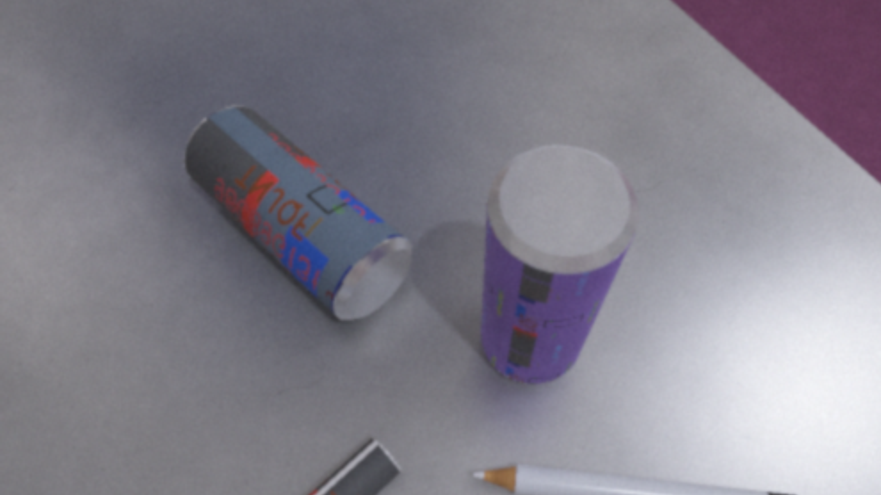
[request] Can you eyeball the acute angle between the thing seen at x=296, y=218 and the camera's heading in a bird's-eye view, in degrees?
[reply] Approximately 42°
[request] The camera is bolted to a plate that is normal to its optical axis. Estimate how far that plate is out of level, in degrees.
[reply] Approximately 29°
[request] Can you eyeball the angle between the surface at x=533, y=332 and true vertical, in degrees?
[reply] Approximately 0°
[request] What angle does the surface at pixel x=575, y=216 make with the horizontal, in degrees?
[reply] Approximately 0°
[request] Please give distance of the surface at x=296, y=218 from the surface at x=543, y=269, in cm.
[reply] Approximately 15.1 centimeters
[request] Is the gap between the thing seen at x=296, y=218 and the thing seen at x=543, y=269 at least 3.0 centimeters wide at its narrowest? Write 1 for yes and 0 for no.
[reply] 1
